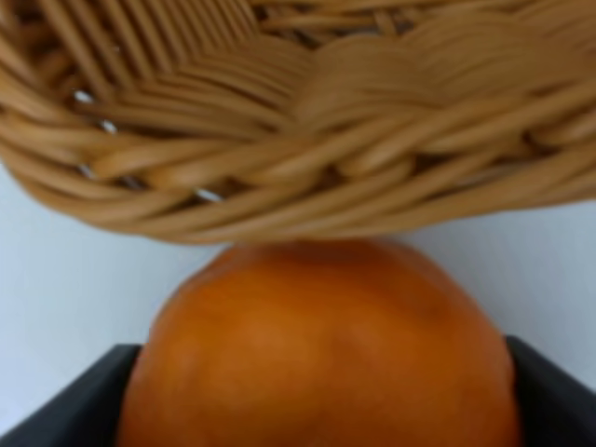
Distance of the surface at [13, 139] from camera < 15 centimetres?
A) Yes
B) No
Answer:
A
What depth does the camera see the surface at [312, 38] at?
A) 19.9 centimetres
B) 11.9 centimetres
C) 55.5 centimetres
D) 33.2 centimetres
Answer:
B
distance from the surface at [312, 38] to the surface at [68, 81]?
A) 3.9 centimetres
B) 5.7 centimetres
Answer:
B
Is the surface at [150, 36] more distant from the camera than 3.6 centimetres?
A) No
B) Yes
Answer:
B
